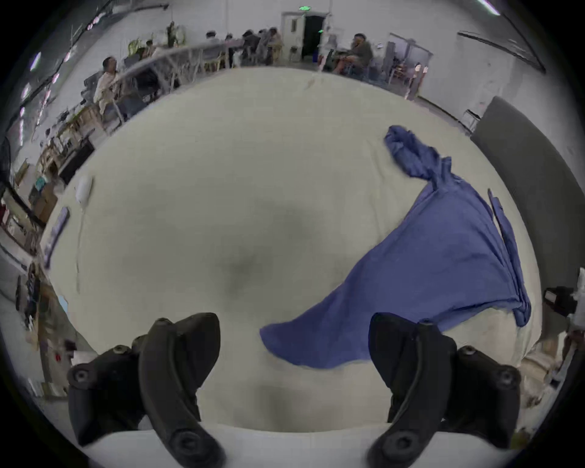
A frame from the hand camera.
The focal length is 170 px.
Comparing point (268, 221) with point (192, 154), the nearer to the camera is point (268, 221).
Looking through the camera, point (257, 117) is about 335 mm away.
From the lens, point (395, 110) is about 507 mm away.
